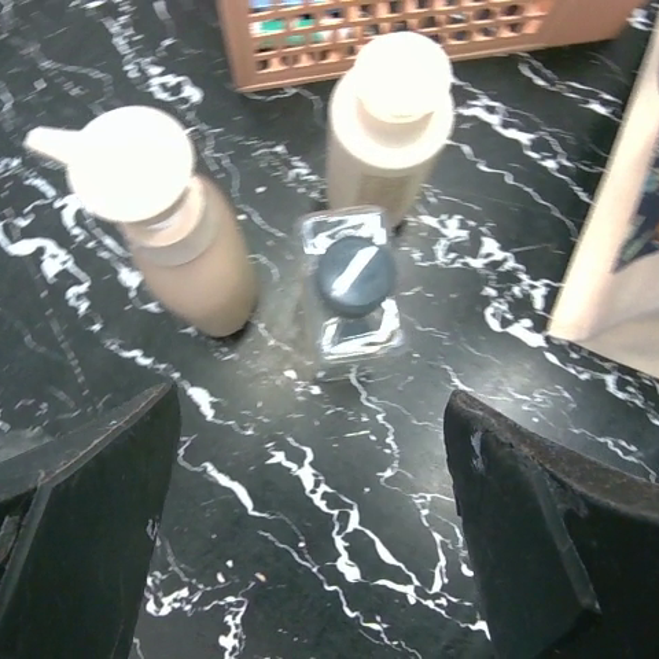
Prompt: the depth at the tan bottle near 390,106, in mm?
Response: 268

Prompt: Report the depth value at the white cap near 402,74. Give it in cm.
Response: 26.9

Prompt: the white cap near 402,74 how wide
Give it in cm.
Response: 5.0

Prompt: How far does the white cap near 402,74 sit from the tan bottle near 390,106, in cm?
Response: 1.8

